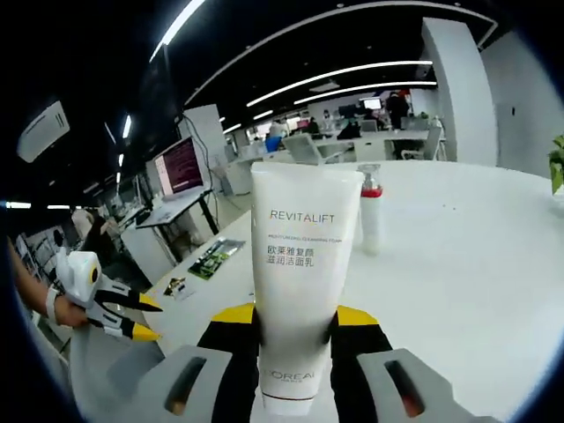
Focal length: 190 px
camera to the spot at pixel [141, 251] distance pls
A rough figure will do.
4 feet
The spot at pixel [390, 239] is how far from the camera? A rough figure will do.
1 foot
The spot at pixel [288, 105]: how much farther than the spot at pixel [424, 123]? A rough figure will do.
8 feet
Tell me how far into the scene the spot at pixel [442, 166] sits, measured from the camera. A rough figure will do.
2 feet
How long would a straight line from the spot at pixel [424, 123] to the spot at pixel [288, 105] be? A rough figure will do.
13 feet
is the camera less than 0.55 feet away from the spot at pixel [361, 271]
No
